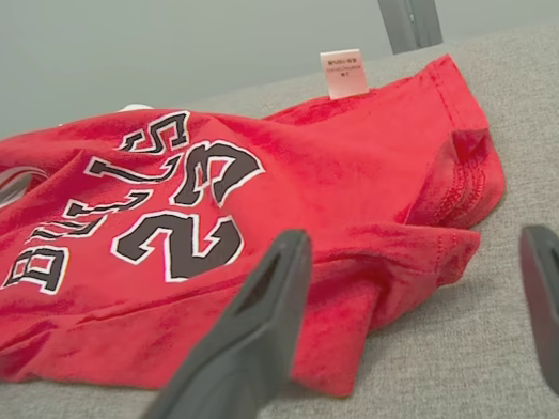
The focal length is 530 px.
- i need the depth for the point at 80,195
- About 0.360 meters
- Pick the nearer of the point at 414,200 and the point at 368,133.
- The point at 414,200
- Which of the two, the point at 241,61 or the point at 528,114, is further from the camera?
- The point at 241,61
- Does the point at 243,259 appear deeper in the image than the point at 356,298? (Y/N)
- Y
